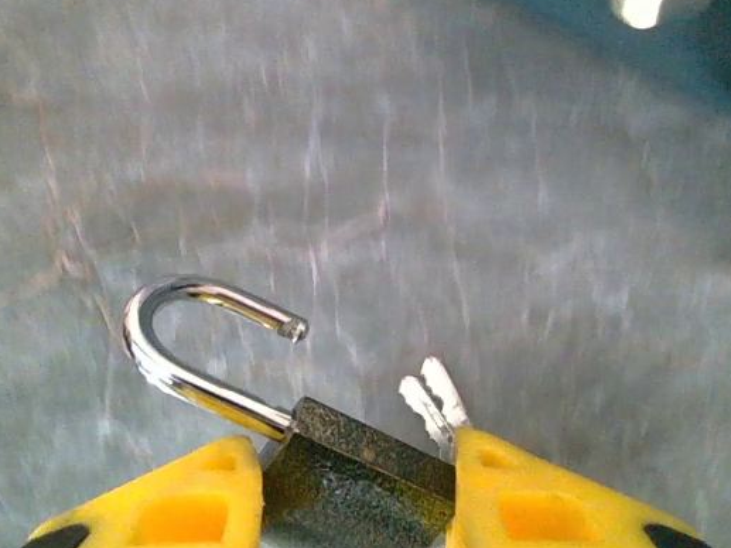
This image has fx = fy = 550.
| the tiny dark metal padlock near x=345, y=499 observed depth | 8.4 cm |
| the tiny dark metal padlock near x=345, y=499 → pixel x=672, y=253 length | 8.2 cm |
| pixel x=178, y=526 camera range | 7.4 cm |
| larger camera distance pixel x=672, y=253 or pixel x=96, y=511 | pixel x=672, y=253 |
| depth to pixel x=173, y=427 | 14.7 cm |
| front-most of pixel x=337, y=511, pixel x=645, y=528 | pixel x=645, y=528 |
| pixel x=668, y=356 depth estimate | 11.2 cm |
